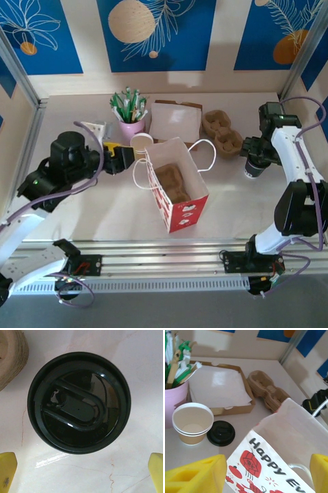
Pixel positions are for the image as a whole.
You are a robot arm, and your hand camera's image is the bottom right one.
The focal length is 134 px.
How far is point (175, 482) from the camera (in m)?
0.060
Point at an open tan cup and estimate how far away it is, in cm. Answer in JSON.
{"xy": [192, 423], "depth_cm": 33.9}
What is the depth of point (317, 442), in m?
0.273
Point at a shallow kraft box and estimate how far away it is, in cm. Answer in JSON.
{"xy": [218, 389], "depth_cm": 48.7}
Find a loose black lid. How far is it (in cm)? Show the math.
Pixel: (221, 433)
Edge pixels: (214, 445), (229, 422)
Span in pixels = √((229 − 214)² + (445 − 422)²) = 27 px
Physical span ≈ 8.5 cm
Distance from the camera = focal length × physical span / span in pixels = 134 × 8.5 / 27 = 42.2 cm
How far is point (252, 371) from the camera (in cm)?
70.3
